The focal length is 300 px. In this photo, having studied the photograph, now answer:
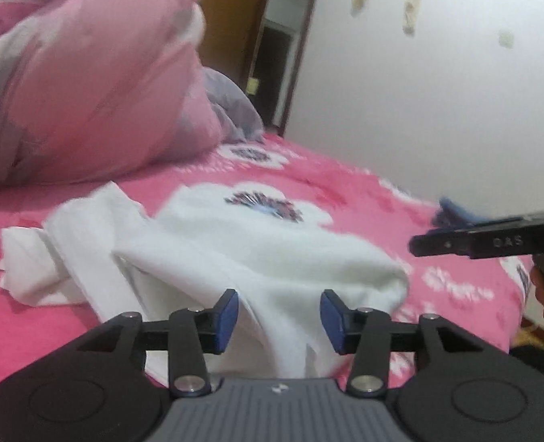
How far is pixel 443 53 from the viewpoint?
1.195 m

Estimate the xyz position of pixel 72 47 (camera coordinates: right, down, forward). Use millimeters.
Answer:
(-262, -225, 273)

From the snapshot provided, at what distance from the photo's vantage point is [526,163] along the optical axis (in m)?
0.979

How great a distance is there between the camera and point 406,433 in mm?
42

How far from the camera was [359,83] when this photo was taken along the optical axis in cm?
165.5

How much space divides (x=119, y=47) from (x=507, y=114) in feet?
4.947

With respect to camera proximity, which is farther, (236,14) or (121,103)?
(236,14)

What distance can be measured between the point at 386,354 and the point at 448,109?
159.2 centimetres

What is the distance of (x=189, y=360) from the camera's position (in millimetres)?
69

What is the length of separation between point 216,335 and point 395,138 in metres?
1.693

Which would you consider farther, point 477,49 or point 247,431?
point 477,49

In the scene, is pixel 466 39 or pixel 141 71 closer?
pixel 141 71

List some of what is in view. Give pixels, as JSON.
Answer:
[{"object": "white cloth", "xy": [260, 257]}]

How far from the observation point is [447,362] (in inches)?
2.35

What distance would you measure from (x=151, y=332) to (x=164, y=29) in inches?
17.63

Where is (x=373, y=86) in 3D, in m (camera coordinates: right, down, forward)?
(0.602, -0.808, 1.588)

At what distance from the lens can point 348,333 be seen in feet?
0.318

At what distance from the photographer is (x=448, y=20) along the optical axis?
1110mm
